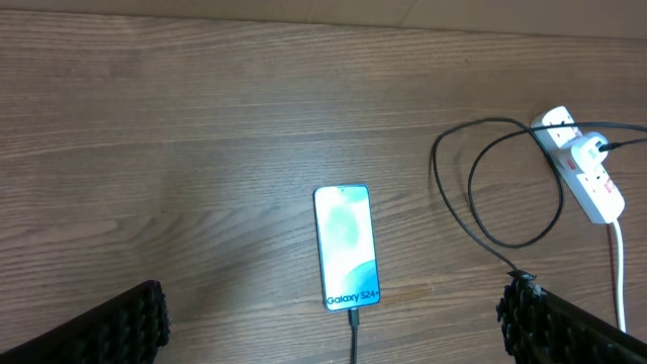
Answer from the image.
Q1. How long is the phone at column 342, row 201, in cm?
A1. 15.7cm.

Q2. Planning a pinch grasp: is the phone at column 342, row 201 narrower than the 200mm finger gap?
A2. Yes.

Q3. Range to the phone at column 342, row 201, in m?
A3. 0.437m.

